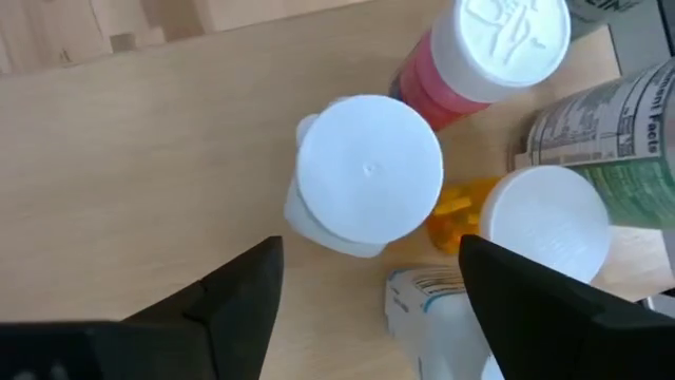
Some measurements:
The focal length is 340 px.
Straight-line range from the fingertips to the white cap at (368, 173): 3.0cm.
